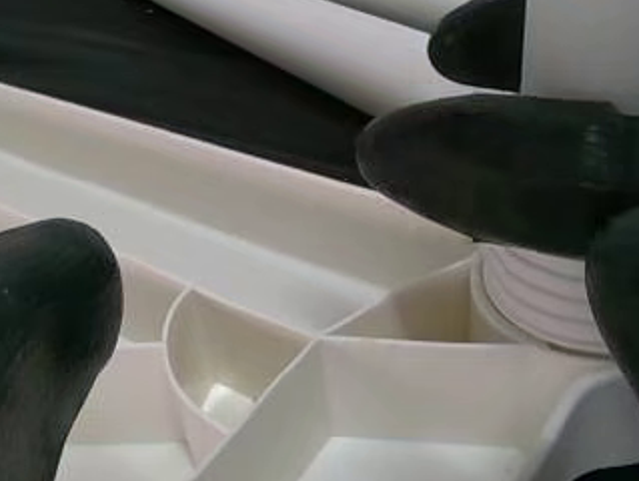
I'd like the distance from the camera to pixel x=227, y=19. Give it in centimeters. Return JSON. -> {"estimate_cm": 32.9}
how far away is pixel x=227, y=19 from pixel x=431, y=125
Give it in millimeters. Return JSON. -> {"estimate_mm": 221}
